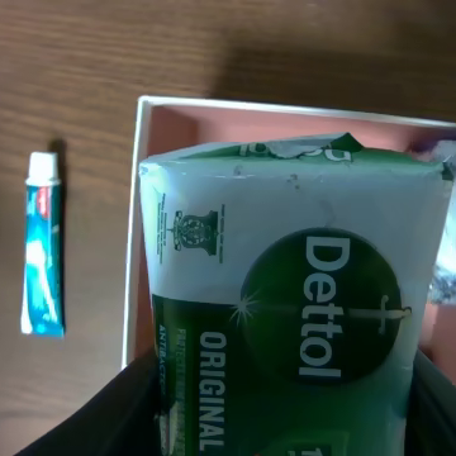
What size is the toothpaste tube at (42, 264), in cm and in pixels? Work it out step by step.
Actual size ≈ 14.4 cm
Edge pixels: (42, 152), (42, 335)
Size in pixels = 335 - 152 = 183 px
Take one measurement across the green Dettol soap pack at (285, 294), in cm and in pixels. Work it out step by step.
Actual size ≈ 4.6 cm
Edge pixels: (151, 294), (427, 294)
Size in pixels = 427 - 151 = 276 px
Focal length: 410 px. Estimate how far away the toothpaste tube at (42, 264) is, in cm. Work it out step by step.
Depth = focal length · actual size / size in pixels = 410 · 14.4 / 183 = 32.3 cm
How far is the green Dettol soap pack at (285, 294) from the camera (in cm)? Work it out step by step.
Depth = focal length · actual size / size in pixels = 410 · 4.6 / 276 = 6.8 cm
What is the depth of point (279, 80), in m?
0.29
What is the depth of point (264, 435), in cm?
7.1
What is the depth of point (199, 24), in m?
0.29
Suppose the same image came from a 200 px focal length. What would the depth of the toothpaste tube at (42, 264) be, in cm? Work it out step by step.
Depth = focal length · actual size / size in pixels = 200 · 14.4 / 183 = 15.7 cm
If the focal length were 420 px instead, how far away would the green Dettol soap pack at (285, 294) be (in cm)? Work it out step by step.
Depth = focal length · actual size / size in pixels = 420 · 4.6 / 276 = 7.0 cm
